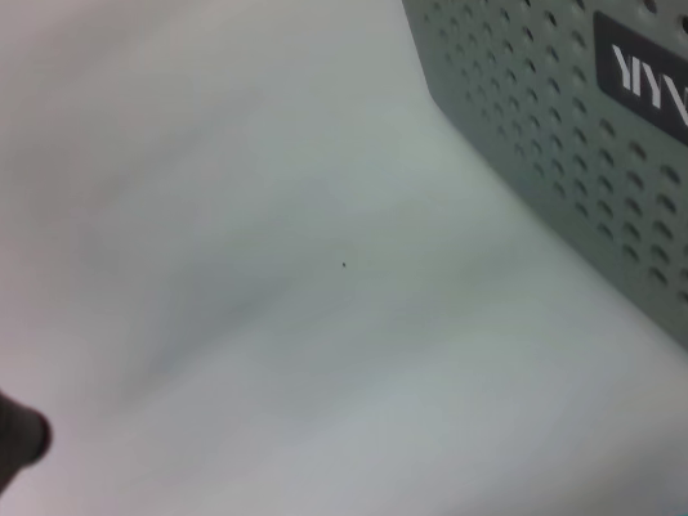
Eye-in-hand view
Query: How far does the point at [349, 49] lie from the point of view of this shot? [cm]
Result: 35 centimetres
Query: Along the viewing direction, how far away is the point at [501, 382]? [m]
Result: 0.24 metres
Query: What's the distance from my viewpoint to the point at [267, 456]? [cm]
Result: 25 centimetres
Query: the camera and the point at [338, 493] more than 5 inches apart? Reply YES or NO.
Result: YES
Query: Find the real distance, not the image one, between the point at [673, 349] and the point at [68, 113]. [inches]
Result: 12 inches
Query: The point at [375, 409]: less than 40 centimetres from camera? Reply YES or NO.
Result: YES
